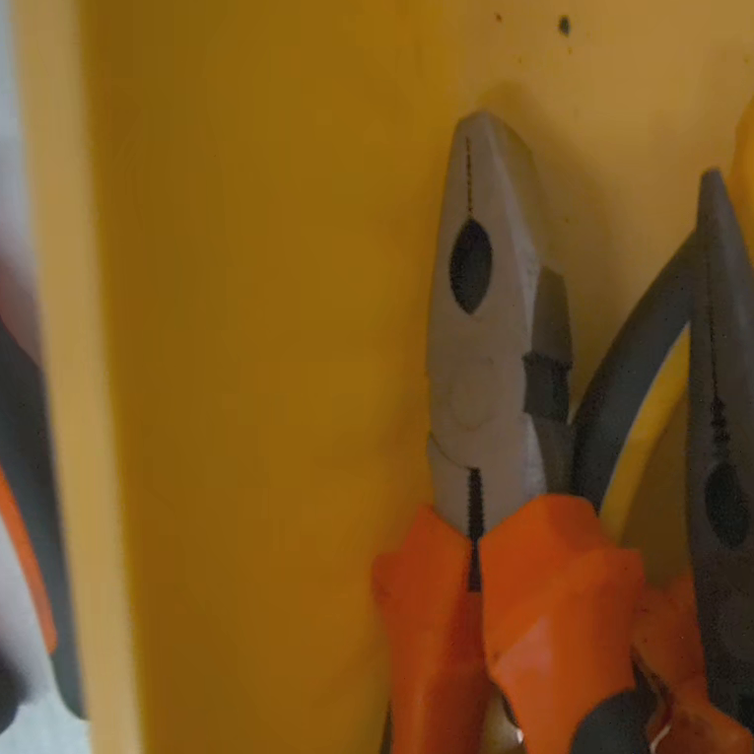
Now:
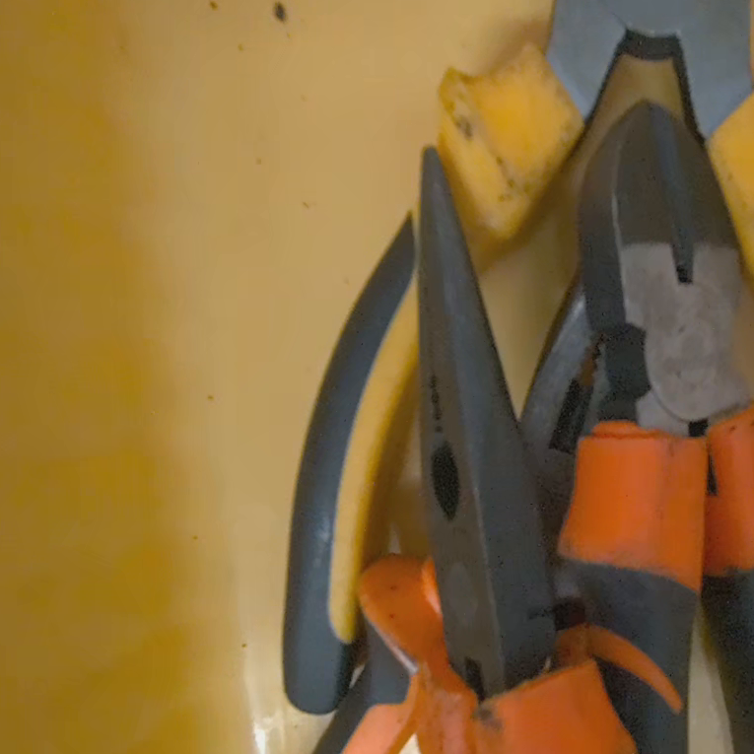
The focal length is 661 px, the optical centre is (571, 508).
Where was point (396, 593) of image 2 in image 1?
[646, 622]
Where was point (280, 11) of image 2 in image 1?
[564, 24]
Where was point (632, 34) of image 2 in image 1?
out of view
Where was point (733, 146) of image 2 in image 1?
out of view
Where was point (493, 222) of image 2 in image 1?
out of view
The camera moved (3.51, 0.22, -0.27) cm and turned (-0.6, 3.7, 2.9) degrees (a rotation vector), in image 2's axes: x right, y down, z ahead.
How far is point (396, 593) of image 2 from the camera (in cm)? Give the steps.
Same point in image 1: (646, 622)
Lens distortion: small, but non-square pixels can throw off triangulation
Estimated depth: about 10.8 cm
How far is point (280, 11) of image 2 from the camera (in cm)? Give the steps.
Same point in image 1: (564, 24)
Lens distortion: small, but non-square pixels can throw off triangulation
Estimated depth: about 10.5 cm
